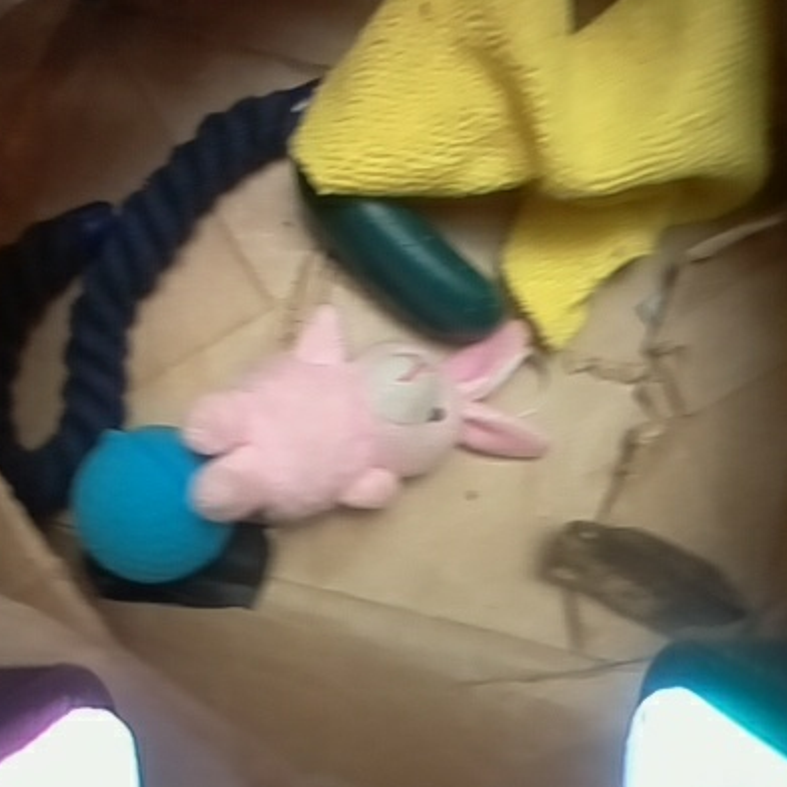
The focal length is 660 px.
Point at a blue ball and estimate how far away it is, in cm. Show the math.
Location: (149, 503)
Endpoints: (110, 430), (175, 579)
Size in the image = √((175 − 110)² + (579 − 430)²) = 163 px
Real size ≈ 4.3 cm
Depth = focal length × real size ÷ size in the image = 660 × 4.3 ÷ 163 = 17.4 cm
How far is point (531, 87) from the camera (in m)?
0.143
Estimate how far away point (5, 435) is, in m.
0.196
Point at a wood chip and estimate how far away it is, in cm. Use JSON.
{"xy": [641, 575], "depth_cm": 18.9}
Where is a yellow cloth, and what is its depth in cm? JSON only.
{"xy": [587, 87], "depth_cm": 14.8}
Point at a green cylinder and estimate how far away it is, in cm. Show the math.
Location: (407, 261)
Endpoints: (374, 292), (432, 226)
Size in the image = √((432 − 374)² + (292 − 226)²) = 88 px
Real size ≈ 2.4 cm
Depth = focal length × real size ÷ size in the image = 660 × 2.4 ÷ 88 = 18.0 cm
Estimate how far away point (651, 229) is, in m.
0.186
